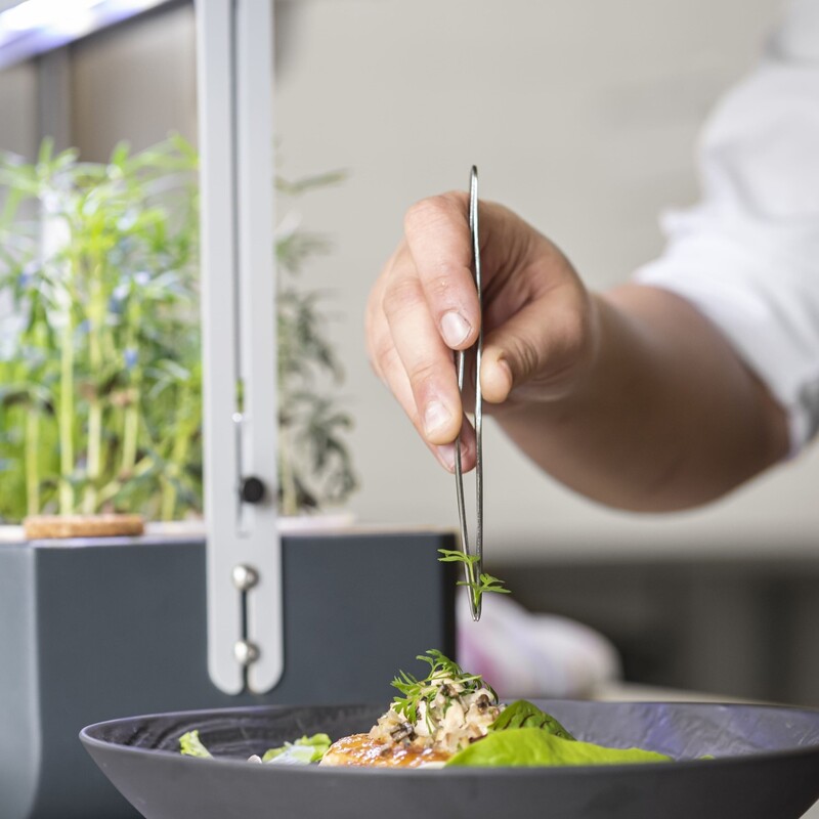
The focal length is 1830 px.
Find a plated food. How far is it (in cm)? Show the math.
Location: (446, 732)
Endpoints: (180, 740), (667, 757)
Span in the image = √((667 − 180)² + (757 − 740)²) = 487 px
Real span ≈ 16.0 cm
Distance from the camera = focal length × real span / span in the image = 1830 × 16.0 / 487 = 60.1 cm
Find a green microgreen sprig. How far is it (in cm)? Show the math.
Location: (432, 684)
Endpoints: (392, 700), (478, 674)
Span in the image = √((478 − 392)² + (700 − 674)²) = 90 px
Real span ≈ 3.1 cm
Distance from the camera = focal length × real span / span in the image = 1830 × 3.1 / 90 = 63.0 cm
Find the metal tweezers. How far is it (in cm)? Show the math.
Location: (461, 364)
Endpoints: (473, 165), (473, 619)
Span in the image = 619 − 165 = 454 px
Real span ≈ 16.0 cm
Distance from the camera = focal length × real span / span in the image = 1830 × 16.0 / 454 = 64.5 cm
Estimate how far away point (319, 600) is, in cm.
85.7
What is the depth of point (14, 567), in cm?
79.3
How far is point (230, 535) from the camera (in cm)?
84.2
